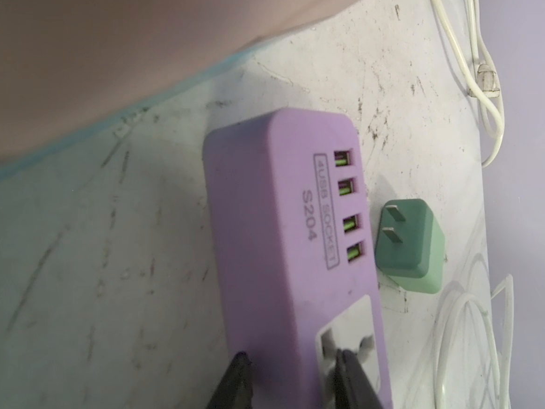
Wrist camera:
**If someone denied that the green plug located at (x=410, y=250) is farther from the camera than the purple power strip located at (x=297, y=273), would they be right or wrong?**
wrong

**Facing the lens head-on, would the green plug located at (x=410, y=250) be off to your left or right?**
left

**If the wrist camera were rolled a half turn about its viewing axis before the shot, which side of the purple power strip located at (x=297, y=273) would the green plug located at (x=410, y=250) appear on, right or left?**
left

